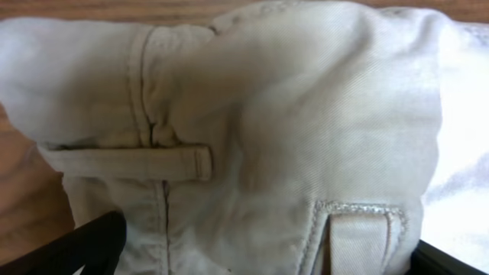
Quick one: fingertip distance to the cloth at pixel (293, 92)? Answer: 5.4 centimeters
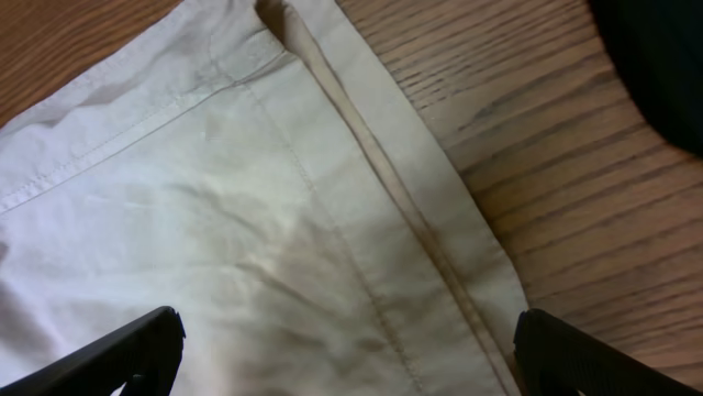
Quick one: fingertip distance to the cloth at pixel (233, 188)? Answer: 10.7 centimeters
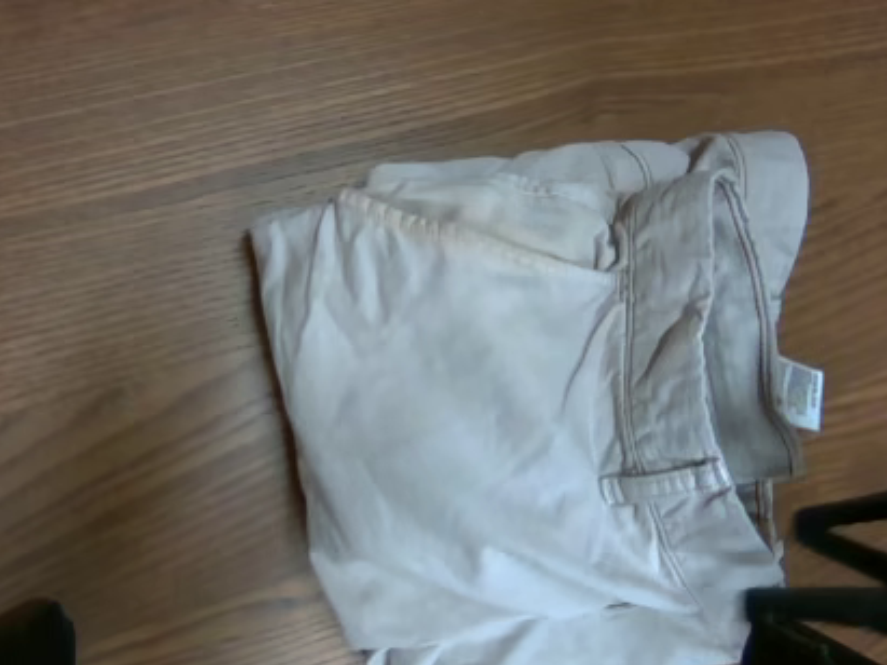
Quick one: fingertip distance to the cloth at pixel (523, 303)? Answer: 25.9 centimeters
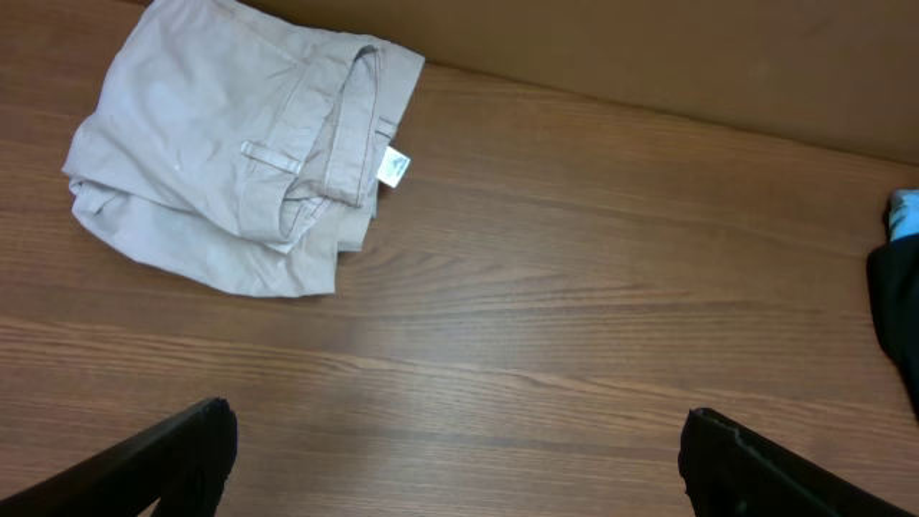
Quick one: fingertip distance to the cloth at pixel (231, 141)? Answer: 41.3 centimeters
